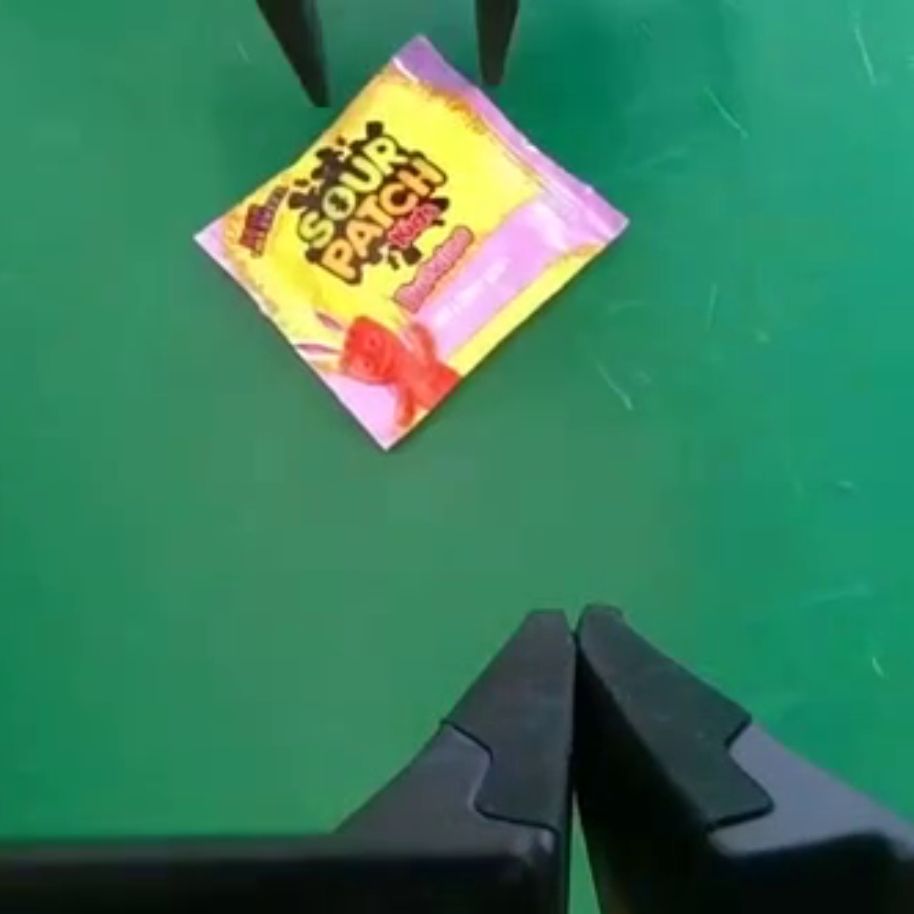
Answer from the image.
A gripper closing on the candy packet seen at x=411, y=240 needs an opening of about 0.080 m.
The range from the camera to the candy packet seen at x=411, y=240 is 0.227 m.
